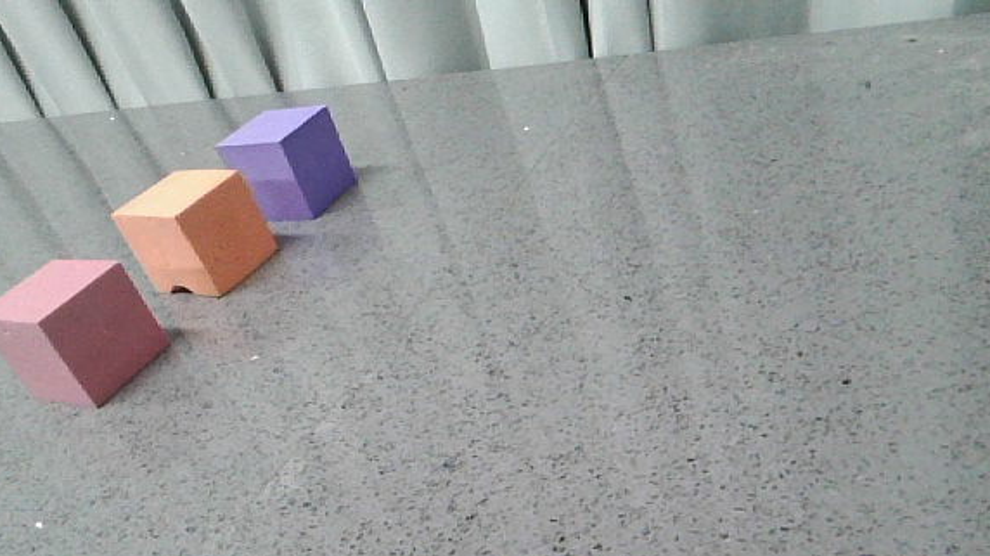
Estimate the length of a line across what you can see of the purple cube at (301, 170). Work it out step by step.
Physical size ≈ 7.7 cm
Endpoints: (261, 114), (328, 207)
Size in the image = √((328 - 261)² + (207 - 114)²) = 115 px
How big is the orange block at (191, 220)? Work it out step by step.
Physical size ≈ 8.1 cm
Endpoints: (165, 177), (232, 286)
Size in the image = √((232 - 165)² + (286 - 177)²) = 128 px
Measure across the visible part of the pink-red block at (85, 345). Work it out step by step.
Physical size ≈ 7.6 cm
Endpoints: (35, 274), (117, 390)
Size in the image = √((117 - 35)² + (390 - 274)²) = 142 px
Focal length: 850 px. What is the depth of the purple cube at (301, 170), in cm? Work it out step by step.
Distance = focal length · physical size / size in the image = 850 · 7.7 / 115 = 56.9 cm
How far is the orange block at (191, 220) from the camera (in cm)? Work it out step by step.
Distance = focal length · physical size / size in the image = 850 · 8.1 / 128 = 53.8 cm
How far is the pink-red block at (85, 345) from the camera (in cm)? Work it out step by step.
Distance = focal length · physical size / size in the image = 850 · 7.6 / 142 = 45.5 cm
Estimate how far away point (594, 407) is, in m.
0.37
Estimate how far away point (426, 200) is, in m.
0.58
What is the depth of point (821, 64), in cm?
59.9
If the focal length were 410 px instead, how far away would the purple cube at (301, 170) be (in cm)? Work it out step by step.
Distance = focal length · physical size / size in the image = 410 · 7.7 / 115 = 27.5 cm
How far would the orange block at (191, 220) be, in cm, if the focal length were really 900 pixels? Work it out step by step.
Distance = focal length · physical size / size in the image = 900 · 8.1 / 128 = 57.0 cm
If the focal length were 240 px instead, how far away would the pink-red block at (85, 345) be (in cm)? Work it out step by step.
Distance = focal length · physical size / size in the image = 240 · 7.6 / 142 = 12.8 cm
